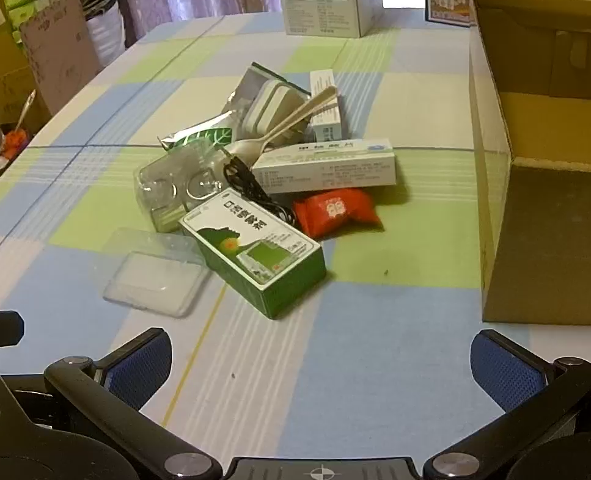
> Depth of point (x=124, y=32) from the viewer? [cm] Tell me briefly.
The estimated depth of point (x=124, y=32) from the camera is 157.4 centimetres.
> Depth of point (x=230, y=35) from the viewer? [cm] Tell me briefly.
The estimated depth of point (x=230, y=35) from the camera is 74.4 centimetres.
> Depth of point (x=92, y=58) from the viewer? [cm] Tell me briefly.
The estimated depth of point (x=92, y=58) from the camera is 142.0 centimetres.
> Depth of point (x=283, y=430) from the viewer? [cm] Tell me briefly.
The estimated depth of point (x=283, y=430) from the camera is 25.7 centimetres.
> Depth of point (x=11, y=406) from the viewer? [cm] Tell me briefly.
The estimated depth of point (x=11, y=406) from the camera is 6.5 centimetres.
